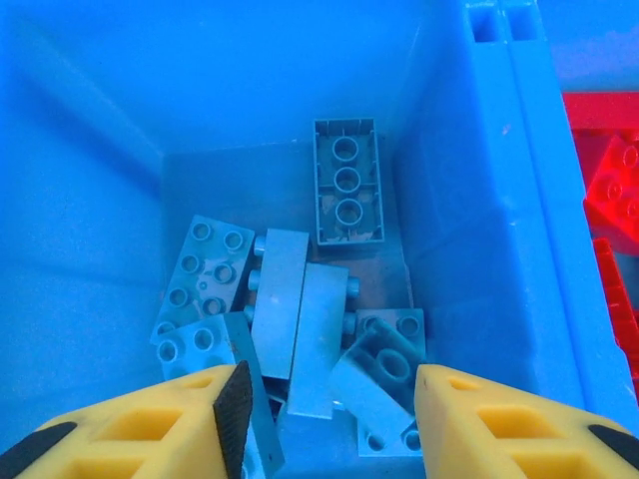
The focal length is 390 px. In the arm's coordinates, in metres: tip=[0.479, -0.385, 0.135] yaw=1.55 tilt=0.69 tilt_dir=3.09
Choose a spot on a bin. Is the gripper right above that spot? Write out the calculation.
Bin: pixel (100, 201)
Spot straight below the gripper: (325, 366)
Error right in the image ~ -0.092 m
Error up in the image ~ 0.065 m
Image right, in the arm's axes = (cos(yaw), sin(yaw)) = (cos(1.55), sin(1.55)) = (0.021, 1.000)
Image up, in the arm's axes = (-sin(yaw), cos(yaw)) = (-1.000, 0.021)
Move = error right * image right + error up * image up = -0.092 * (0.021, 1.000) + 0.065 * (-1.000, 0.021) = (-0.067, -0.091) m
New position = tip + move = (0.479, -0.385) + (-0.067, -0.091) = (0.412, -0.476) m
Distance to move = sqrt((-0.067)**2 + (-0.091)**2) = 0.113 m
Lined up (within 0.02 m)? 0.113 >= 0.02, so no
